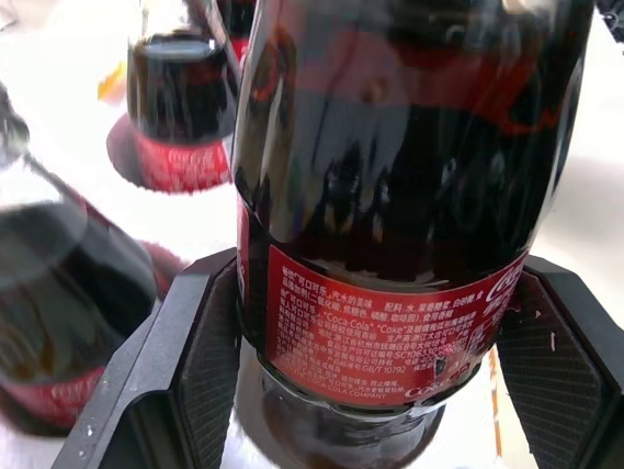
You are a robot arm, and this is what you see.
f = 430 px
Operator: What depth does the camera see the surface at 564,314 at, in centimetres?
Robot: The camera is 6.9 centimetres from the surface at 564,314.
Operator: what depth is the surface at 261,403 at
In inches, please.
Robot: Maybe 4.6 inches.
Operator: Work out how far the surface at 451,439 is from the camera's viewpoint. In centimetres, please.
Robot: It's about 11.7 centimetres away.
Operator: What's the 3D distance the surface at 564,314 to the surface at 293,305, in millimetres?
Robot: About 44 millimetres.
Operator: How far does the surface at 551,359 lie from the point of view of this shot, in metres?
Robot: It's roughly 0.069 metres from the lens.
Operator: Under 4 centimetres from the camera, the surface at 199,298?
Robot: no
